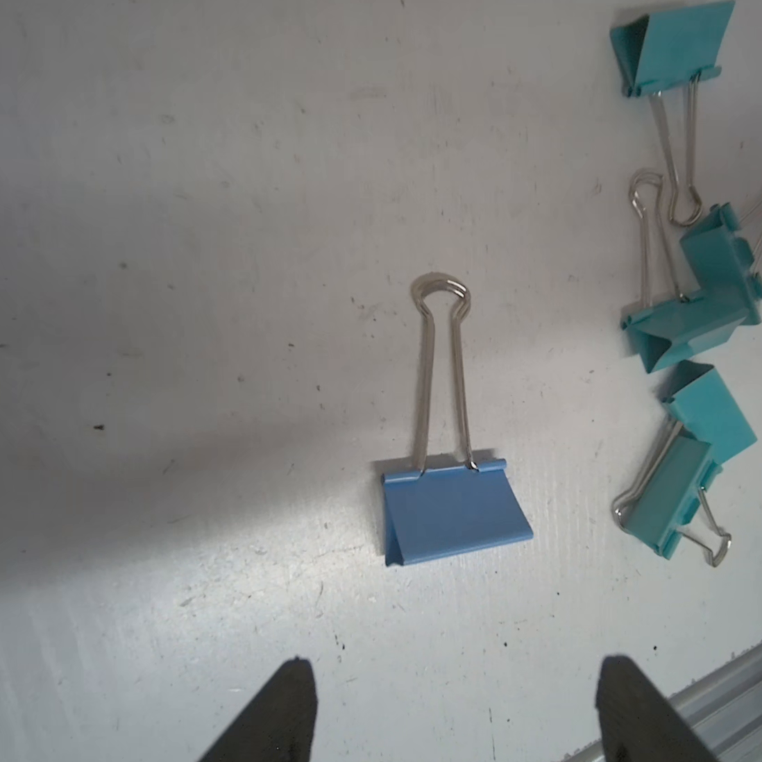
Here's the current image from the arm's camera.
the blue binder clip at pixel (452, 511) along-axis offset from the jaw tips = 76 mm.
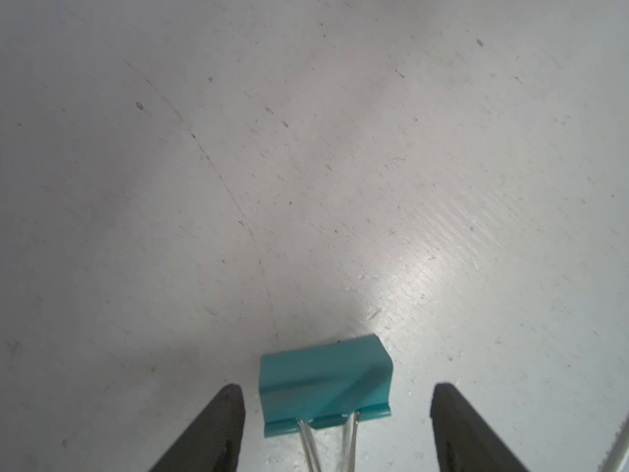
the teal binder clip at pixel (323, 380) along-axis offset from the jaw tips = 9 mm.
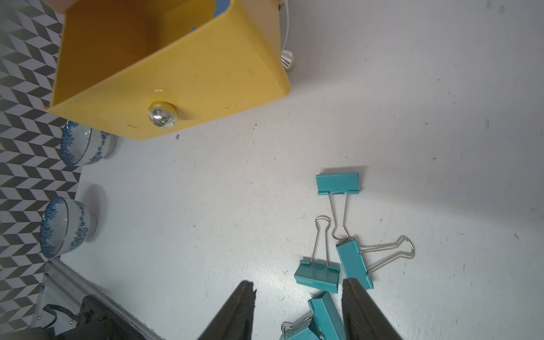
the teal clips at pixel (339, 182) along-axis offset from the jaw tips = 135 mm.
